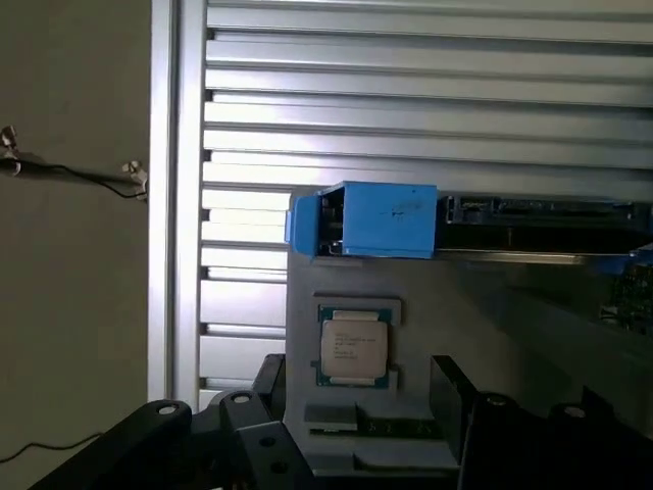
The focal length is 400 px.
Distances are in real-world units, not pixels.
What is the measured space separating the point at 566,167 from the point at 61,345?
1.284 m

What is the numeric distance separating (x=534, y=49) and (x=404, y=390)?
0.237m

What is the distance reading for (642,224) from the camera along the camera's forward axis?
113 mm

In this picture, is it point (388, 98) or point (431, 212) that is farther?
point (388, 98)

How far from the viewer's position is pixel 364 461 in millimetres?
272

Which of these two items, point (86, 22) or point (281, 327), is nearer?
point (281, 327)

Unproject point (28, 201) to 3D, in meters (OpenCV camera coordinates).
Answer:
(-0.820, -0.133, 1.093)

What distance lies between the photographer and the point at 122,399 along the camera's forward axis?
111.9cm

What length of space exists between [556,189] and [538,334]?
107mm

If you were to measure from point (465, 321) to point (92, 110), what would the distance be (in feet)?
3.791

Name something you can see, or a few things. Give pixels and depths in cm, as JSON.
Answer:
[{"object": "grey holder", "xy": [302, 305], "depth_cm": 26.1}, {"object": "cpu", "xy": [354, 346], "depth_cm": 25.0}]

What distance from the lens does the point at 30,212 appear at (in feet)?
3.593

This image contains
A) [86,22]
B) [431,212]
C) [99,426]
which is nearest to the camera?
[431,212]

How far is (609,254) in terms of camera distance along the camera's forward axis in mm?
115

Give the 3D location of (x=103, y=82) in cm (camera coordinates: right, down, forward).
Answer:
(-59.2, -44.6, 105.8)

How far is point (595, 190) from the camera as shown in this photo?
26.1 cm

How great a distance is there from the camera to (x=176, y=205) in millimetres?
269

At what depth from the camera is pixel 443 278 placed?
0.852 feet
